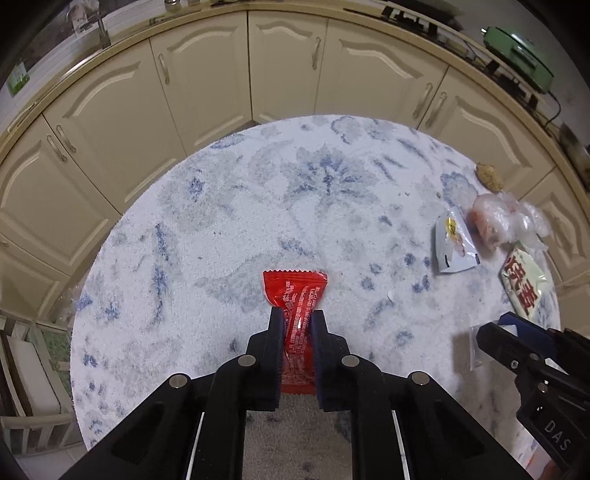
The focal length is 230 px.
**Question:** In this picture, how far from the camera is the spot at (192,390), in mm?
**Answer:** 68 millimetres.

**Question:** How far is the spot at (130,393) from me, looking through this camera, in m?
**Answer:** 0.11 metres.

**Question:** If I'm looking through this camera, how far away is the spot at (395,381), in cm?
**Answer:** 7 centimetres.

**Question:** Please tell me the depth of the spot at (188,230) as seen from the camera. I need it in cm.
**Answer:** 16 centimetres.

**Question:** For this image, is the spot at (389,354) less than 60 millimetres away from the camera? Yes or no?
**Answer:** No.

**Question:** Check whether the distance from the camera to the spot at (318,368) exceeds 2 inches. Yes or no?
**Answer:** Yes.

